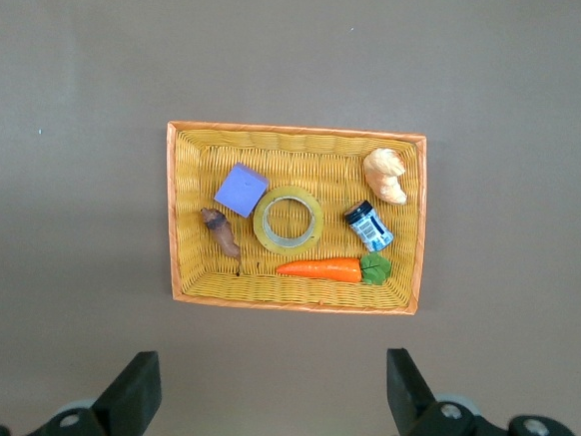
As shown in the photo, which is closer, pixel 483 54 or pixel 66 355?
pixel 483 54

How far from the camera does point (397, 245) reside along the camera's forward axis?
0.634 m

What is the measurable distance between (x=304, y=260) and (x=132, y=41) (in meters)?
0.461

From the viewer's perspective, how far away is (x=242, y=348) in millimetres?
696

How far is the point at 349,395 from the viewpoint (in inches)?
27.63

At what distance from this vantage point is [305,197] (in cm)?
61.6

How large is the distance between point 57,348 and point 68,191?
289mm

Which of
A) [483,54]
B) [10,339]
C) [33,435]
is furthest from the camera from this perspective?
[10,339]

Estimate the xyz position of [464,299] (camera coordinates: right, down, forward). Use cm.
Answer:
(30.7, 14.4, 67.1)

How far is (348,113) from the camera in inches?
24.95

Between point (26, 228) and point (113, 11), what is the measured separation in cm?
39.8

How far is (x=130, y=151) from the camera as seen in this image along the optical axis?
2.148 feet

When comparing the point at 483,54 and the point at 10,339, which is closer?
the point at 483,54

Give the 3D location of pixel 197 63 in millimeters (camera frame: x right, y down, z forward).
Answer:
(-152, -253, 631)

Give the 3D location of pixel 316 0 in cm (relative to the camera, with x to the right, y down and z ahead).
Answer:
(4.2, -34.8, 61.1)

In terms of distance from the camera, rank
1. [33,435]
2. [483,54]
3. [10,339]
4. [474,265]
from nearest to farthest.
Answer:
[33,435], [483,54], [474,265], [10,339]

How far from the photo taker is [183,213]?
2.014 feet

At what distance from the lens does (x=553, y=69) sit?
61.2 centimetres

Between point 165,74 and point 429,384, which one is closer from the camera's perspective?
point 165,74

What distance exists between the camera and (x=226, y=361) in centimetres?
70.0

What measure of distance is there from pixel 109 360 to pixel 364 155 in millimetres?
584

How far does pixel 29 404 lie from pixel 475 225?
2.853 ft

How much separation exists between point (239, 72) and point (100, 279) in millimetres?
433
